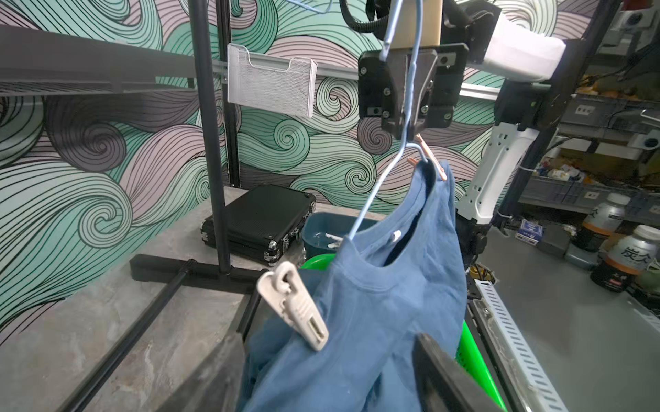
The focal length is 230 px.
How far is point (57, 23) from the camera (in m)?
0.373
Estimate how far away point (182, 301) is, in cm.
44.7
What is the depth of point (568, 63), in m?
0.359
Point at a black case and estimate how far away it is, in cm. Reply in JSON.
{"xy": [266, 215], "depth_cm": 61.3}
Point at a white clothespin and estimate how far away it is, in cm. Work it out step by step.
Location: (280, 286)
Edges: (282, 318), (312, 299)
Size in the image = √((312 - 282)² + (318 - 299)²) = 36 px
Physical size ≈ 1.8 cm
Distance = focal length · physical size / size in the image = 230 · 1.8 / 36 = 11.5 cm
